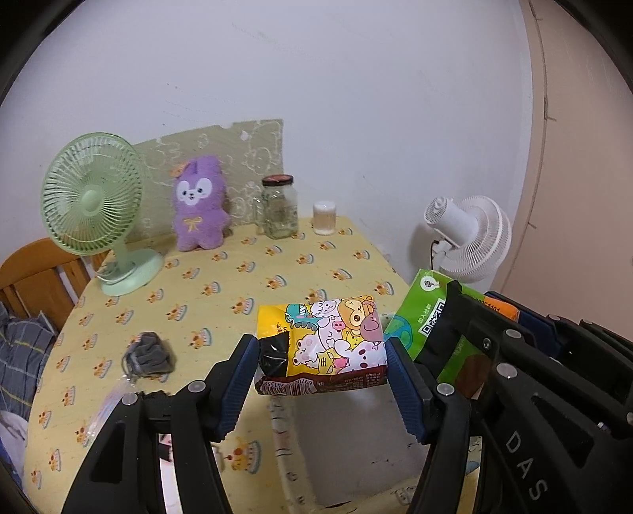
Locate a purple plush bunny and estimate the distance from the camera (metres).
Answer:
(200, 204), 0.477 metres

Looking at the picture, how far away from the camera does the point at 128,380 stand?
0.217m

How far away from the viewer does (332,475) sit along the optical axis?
6.59 inches

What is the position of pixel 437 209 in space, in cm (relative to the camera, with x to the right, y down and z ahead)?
(33.0, -18.7, 60.7)

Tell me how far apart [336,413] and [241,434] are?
102 millimetres

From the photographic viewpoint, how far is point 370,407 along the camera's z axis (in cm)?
22.5

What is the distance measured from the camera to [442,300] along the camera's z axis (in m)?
0.126

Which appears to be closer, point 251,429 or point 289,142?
point 251,429

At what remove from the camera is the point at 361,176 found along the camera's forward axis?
0.645 meters

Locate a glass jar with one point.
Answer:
[279, 208]

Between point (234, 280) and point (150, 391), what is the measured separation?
0.815 feet

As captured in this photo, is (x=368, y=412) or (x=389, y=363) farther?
(x=368, y=412)

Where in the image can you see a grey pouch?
(150, 354)

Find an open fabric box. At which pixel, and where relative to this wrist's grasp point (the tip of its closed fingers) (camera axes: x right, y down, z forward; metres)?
(355, 443), offset (0.036, 0.127, 0.063)

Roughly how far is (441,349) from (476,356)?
0.020 meters

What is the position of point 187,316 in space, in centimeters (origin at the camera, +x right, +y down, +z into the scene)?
(-20.8, 6.4, 34.3)

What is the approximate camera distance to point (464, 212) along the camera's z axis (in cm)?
59.6

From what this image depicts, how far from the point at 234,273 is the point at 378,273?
0.270 meters

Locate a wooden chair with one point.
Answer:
(36, 281)

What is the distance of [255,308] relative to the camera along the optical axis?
36.5 cm

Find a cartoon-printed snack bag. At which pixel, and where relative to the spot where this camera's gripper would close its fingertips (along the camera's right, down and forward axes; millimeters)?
(322, 344), offset (2, 0, -10)

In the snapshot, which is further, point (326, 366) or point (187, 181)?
point (187, 181)

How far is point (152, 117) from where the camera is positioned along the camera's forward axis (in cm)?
39.6
